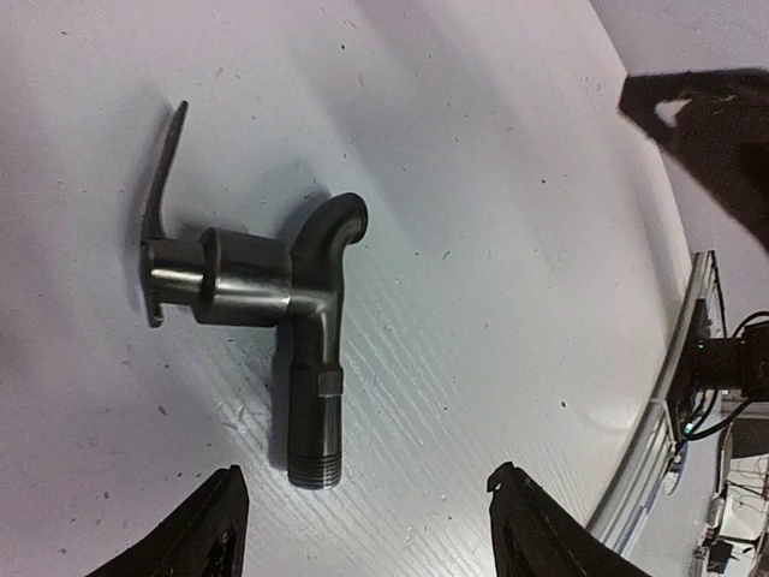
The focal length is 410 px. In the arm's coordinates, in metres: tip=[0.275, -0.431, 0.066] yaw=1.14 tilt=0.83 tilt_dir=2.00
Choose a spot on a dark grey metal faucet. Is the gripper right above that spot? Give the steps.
Dark grey metal faucet: at (238, 279)
Where the gripper would land: (295, 447)
Offset right in the image ≈ -0.026 m
Offset up in the image ≈ 0.055 m
Image right, in the arm's axes = (cos(yaw), sin(yaw)) = (cos(1.14), sin(1.14)) = (0.418, 0.909)
Image up, in the arm's axes = (-sin(yaw), cos(yaw)) = (-0.909, 0.418)
Move = offset right × image right + offset up × image up = -0.026 × (0.418, 0.909) + 0.055 × (-0.909, 0.418) = (-0.061, -0.001) m
New position = tip + move = (0.275, -0.431) + (-0.061, -0.001) = (0.214, -0.432) m
Length of the move = √((-0.061)² + (-0.001)²) = 0.061 m
Lined up (within 0.02 m)? 0.061 ≥ 0.02, so no
